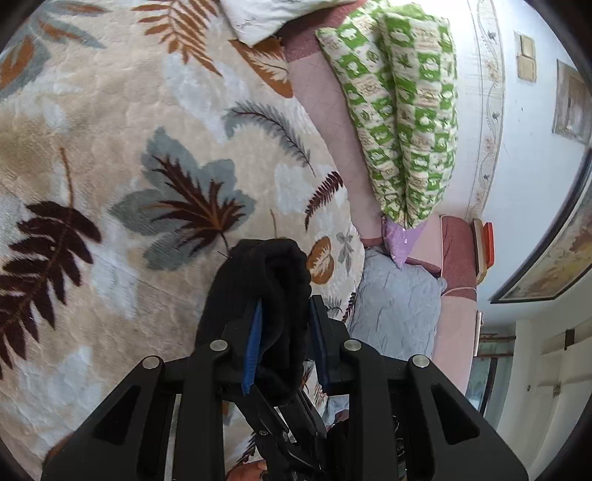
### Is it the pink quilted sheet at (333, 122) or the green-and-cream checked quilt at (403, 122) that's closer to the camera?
That's the green-and-cream checked quilt.

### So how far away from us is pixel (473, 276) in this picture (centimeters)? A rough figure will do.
It's roughly 74 cm from the lens.

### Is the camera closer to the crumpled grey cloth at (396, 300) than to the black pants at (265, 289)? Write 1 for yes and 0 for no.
0

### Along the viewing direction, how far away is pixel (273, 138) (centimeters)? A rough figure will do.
Somewhere near 31 cm.

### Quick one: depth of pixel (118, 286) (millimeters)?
136 mm from the camera.

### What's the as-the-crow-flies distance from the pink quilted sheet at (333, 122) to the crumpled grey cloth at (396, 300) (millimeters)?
My estimate is 608 mm.

